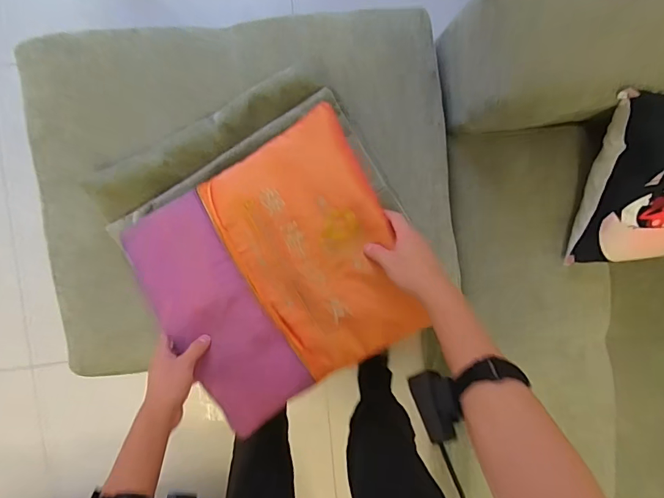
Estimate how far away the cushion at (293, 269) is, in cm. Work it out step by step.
Edge pixels: (166, 335), (380, 203)
True size ~ 36.1 cm
Size in the image = sqrt((380 - 166)**2 + (335 - 203)**2) = 251 px
Focal length ~ 420 px
Depth = focal length * true size / size in the image = 420 * 36.1 / 251 = 60.4 cm
